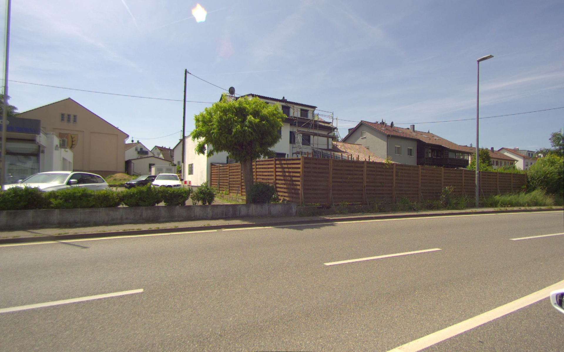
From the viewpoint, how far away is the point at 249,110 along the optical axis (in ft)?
32.5

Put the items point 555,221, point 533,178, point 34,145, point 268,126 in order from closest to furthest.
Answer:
point 268,126 < point 555,221 < point 34,145 < point 533,178

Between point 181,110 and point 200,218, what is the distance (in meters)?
20.1

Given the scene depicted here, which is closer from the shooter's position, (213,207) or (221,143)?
(213,207)

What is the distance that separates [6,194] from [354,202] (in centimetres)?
1109

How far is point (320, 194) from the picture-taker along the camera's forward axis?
37.9 ft

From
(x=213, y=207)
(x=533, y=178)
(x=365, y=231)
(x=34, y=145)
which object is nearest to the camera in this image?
(x=365, y=231)

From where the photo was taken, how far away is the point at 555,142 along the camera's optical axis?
25338mm

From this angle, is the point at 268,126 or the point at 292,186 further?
the point at 292,186

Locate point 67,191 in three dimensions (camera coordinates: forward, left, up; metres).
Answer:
(7.90, 5.92, -0.35)

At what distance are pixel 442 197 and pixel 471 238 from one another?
8134mm

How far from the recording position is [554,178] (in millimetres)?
20312

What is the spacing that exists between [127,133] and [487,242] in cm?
5361

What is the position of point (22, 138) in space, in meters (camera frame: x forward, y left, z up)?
(17.14, 15.53, 2.25)

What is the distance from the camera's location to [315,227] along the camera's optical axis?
867 centimetres

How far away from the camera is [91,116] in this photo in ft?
152

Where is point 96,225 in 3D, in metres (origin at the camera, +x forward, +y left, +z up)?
(7.73, 5.01, -1.21)

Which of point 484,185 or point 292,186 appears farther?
point 484,185

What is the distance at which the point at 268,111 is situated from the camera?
10342 mm

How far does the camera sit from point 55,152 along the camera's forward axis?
18.8 m

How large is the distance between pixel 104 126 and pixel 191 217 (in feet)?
155

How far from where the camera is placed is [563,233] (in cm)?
814

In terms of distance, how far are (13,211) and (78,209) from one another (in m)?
1.34
